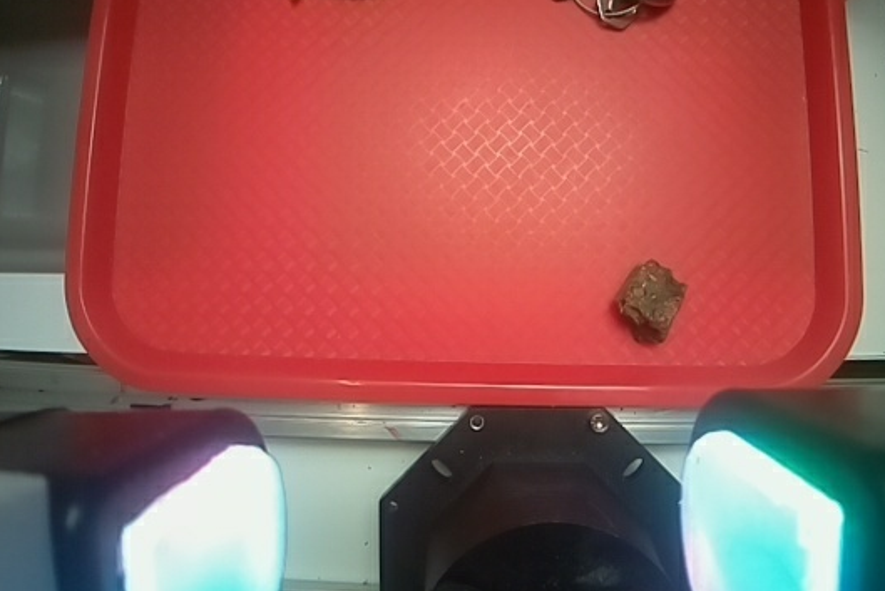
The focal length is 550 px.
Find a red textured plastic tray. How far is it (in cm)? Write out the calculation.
Position in the image: (397, 193)
Opposite edges: (80, 120), (852, 128)
Size in the image = √((852 - 80)² + (128 - 120)²) = 772 px
Physical size ≈ 41.1 cm
Distance = focal length × physical size / size in the image = 550 × 41.1 / 772 = 29.3 cm
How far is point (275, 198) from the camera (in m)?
0.299
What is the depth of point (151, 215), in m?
0.301
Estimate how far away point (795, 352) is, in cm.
27.7
